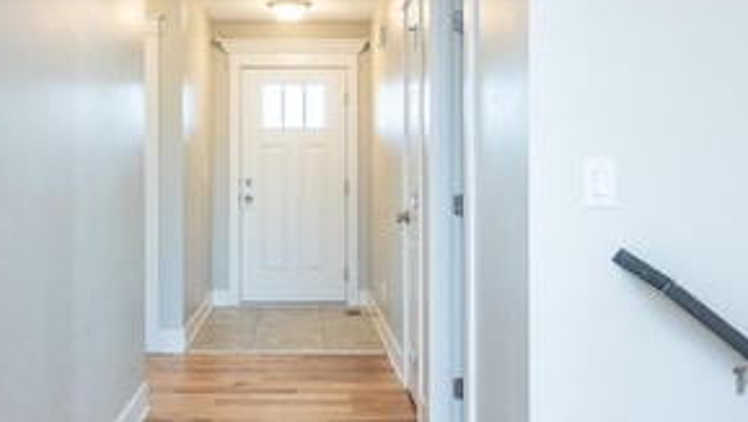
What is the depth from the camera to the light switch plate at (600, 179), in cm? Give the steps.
Opposite edges: (600, 156), (600, 207)
True span parallel to the image plane ≈ 12.4 cm
Apparent span = 207 − 156 = 51 px
Focal length ≈ 860 px
Depth = focal length × true span / apparent span = 860 × 12.4 / 51 = 209.1 cm
